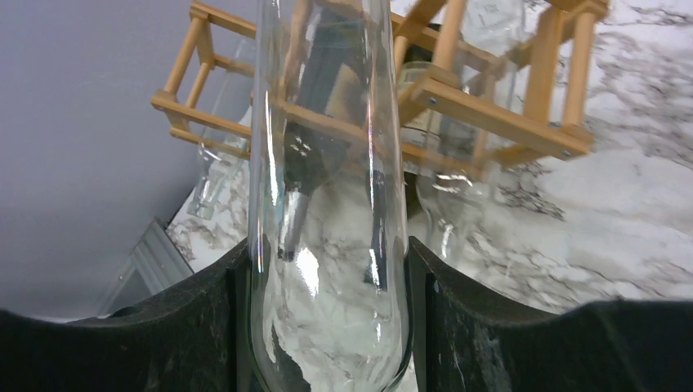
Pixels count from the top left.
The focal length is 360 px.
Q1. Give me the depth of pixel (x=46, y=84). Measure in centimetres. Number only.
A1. 49.4

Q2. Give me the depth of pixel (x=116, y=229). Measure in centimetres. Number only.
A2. 66.9

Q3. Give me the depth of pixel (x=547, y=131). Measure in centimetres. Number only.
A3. 22.9

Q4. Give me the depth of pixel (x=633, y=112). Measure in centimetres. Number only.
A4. 36.9

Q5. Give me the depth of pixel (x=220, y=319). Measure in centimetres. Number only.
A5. 8.8

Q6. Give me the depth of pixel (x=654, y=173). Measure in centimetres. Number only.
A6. 34.5

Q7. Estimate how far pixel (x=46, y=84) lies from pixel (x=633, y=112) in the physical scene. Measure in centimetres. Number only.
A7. 74.0

